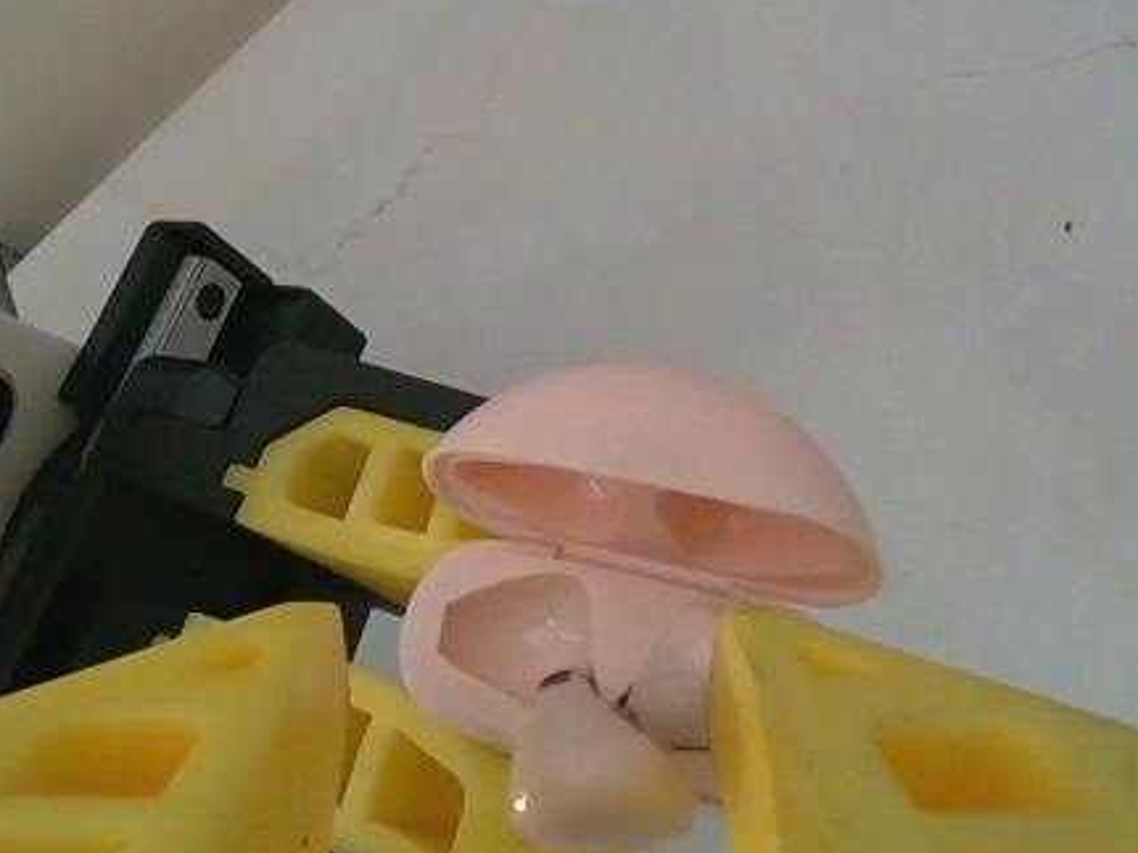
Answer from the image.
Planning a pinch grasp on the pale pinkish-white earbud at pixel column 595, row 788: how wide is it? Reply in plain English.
About 1.4 cm across.
